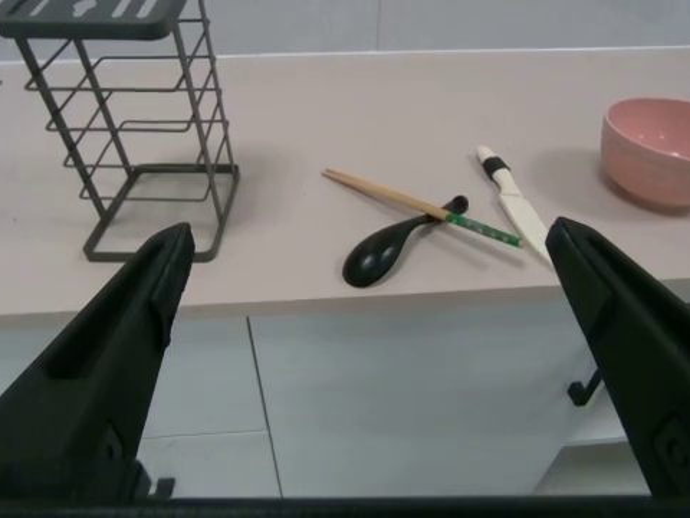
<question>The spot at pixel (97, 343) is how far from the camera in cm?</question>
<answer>Its depth is about 8.8 cm.</answer>
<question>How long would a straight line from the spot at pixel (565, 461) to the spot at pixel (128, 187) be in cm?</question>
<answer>Somewhere around 91.1 cm.</answer>
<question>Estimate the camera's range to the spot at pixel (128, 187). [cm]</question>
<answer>Approximately 50.2 cm.</answer>
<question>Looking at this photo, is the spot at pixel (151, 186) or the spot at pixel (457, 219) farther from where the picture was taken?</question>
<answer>The spot at pixel (151, 186) sits farther back.</answer>
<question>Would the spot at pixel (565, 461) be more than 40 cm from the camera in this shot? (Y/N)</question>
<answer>Y.</answer>
